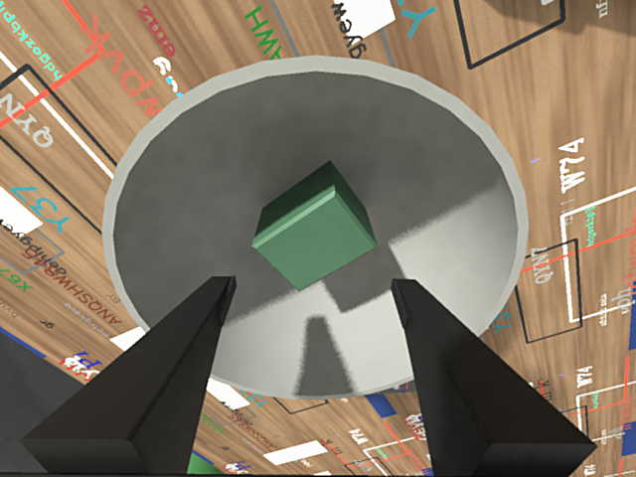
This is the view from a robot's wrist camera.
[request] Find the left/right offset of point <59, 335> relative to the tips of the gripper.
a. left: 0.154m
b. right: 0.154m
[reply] a.
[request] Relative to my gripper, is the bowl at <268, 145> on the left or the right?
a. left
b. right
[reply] a.
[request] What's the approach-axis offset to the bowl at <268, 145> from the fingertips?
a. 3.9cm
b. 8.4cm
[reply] a.
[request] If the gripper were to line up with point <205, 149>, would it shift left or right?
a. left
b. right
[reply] a.
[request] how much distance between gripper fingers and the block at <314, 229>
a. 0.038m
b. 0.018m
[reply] b.
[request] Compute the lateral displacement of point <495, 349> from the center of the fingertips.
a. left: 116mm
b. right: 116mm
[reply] b.
